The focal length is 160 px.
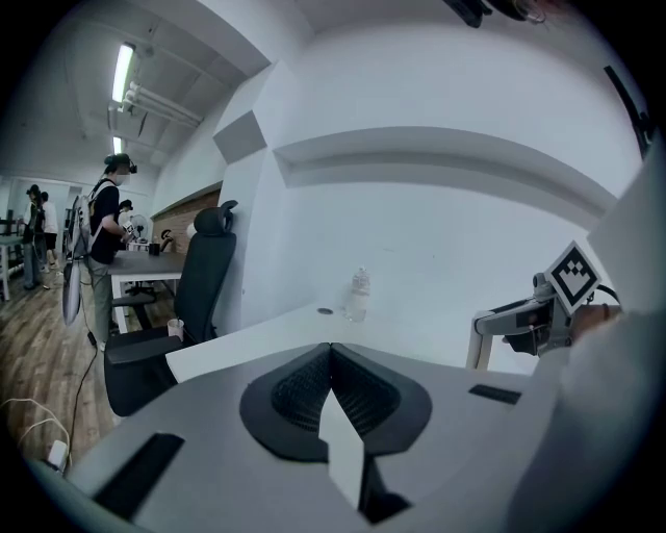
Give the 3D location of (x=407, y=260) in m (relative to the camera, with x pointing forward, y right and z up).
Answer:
(0.550, 0.284, 0.022)

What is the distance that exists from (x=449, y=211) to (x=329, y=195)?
19.45 inches

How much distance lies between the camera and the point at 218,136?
617 millimetres

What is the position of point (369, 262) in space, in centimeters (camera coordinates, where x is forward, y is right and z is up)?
(61.0, 15.4, 1.5)

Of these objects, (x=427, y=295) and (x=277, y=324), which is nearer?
(x=277, y=324)

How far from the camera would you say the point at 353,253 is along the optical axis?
2.093ft

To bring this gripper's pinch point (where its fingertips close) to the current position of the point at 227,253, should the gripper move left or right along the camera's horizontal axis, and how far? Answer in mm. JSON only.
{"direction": "left", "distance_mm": 391}

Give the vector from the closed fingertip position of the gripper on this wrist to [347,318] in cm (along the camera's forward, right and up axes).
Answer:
(45.5, 5.2, -13.7)

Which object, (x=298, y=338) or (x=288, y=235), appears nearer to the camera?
(x=298, y=338)

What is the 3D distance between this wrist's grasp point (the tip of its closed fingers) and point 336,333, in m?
0.36

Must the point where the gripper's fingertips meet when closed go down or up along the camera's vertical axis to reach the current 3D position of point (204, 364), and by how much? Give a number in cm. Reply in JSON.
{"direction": "down", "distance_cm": 12.7}

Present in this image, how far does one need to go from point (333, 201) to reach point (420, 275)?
18.59 inches

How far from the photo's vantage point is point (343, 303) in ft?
2.18

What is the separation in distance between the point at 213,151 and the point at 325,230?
1.36 m

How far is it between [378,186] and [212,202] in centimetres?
141.2

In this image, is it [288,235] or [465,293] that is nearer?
[465,293]

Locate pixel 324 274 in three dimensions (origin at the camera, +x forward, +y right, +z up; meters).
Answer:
(0.698, -0.030, -0.034)

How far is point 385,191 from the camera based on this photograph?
56.9cm

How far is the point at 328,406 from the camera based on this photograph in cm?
19.6

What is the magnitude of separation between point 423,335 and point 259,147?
1.08 meters

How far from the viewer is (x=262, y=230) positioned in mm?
705

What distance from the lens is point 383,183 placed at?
1.872ft

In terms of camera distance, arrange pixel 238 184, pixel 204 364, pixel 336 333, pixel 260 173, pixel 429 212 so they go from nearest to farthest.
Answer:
pixel 204 364 < pixel 336 333 < pixel 429 212 < pixel 260 173 < pixel 238 184

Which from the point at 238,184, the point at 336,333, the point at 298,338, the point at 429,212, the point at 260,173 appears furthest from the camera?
the point at 238,184

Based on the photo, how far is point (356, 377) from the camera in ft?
0.26

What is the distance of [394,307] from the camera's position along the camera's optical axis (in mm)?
575

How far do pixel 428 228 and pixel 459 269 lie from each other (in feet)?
0.61
